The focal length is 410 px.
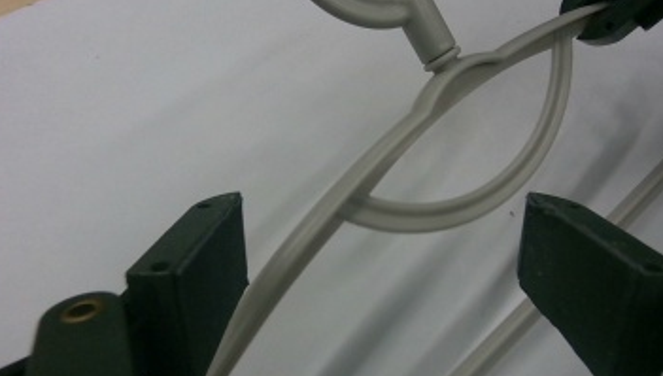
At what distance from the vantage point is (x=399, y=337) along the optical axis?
0.590ft

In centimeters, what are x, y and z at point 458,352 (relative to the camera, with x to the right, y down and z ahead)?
(5.5, 7.2, 17.6)

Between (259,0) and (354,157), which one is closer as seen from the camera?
(354,157)

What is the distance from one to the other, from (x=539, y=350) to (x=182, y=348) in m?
0.16

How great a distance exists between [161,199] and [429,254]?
0.14m

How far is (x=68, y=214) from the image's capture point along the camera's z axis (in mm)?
216

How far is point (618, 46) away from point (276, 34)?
0.859 feet

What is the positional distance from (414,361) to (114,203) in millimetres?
170

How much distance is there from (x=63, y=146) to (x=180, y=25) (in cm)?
12.8

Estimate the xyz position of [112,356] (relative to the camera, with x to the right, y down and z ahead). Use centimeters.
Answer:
(-3.0, 2.3, 5.7)

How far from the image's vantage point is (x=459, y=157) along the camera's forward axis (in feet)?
0.79

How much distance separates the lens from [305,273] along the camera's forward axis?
0.648ft

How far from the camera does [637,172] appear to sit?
23.4 cm

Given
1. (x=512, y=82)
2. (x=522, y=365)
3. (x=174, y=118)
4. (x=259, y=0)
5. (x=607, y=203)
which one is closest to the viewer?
(x=522, y=365)

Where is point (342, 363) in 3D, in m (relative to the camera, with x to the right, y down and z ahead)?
(0.005, 0.075, 0.173)

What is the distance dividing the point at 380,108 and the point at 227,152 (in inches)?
3.90

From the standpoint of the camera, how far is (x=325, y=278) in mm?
196

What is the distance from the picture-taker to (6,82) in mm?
274

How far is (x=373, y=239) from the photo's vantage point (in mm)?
208

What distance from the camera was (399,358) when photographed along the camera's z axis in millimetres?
175

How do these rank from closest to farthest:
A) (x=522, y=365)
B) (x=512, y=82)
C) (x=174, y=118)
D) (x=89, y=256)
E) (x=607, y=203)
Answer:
(x=522, y=365) < (x=89, y=256) < (x=607, y=203) < (x=174, y=118) < (x=512, y=82)

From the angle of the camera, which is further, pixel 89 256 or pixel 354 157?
pixel 354 157

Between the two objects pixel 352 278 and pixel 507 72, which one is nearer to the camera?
pixel 352 278
